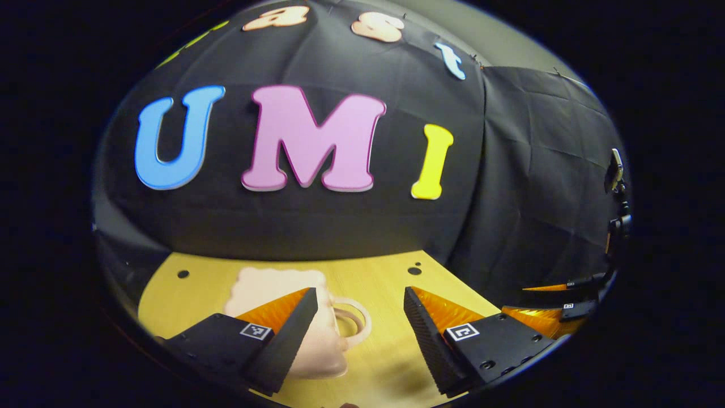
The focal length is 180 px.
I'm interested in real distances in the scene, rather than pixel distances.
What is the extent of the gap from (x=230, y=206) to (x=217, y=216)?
0.063m

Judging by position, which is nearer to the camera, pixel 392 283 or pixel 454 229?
pixel 392 283

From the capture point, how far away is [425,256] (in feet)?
2.577

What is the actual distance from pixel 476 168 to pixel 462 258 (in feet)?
1.788

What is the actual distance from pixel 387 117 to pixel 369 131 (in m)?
0.085

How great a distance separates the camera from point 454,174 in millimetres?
684

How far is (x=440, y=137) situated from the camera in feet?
1.926

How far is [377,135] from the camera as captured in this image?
0.484m

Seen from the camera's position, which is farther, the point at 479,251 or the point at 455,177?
the point at 479,251

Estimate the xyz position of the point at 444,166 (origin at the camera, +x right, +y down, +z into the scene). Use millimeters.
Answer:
(304, -179, 647)

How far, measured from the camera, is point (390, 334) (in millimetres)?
347

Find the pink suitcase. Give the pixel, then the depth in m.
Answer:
[272, 283], 0.310 m

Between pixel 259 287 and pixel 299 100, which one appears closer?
pixel 259 287

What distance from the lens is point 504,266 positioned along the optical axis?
0.690 meters

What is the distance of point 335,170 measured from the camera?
1.540 ft

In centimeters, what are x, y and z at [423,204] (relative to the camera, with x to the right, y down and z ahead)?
(21.5, -1.5, 66.9)

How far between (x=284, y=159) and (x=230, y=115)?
8.25 inches

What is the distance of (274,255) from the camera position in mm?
559
